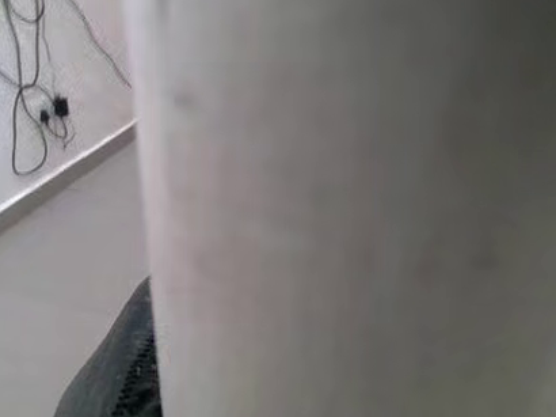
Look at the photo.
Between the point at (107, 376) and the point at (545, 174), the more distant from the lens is the point at (107, 376).
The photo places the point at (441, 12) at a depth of 0.037 m.
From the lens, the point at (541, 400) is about 0.054 m away.
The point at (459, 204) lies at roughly 0.042 m from the camera.
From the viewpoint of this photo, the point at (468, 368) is 0.049 m away.
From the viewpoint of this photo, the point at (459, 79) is 0.038 m away.
